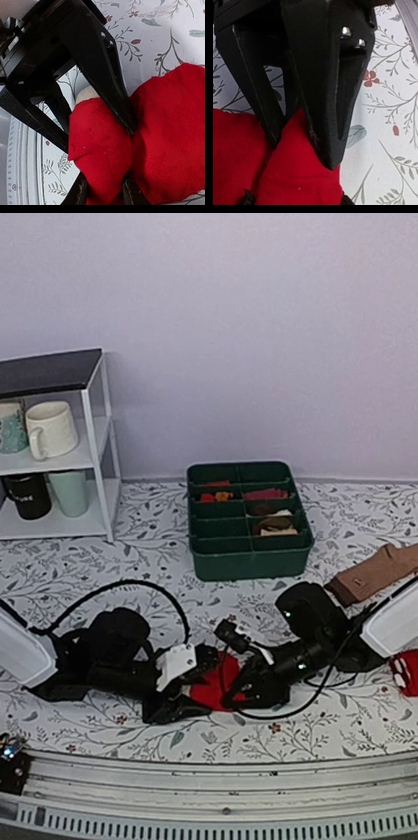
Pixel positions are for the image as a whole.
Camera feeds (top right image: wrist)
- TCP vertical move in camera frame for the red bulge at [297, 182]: Up
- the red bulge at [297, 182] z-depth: 3.0 inches
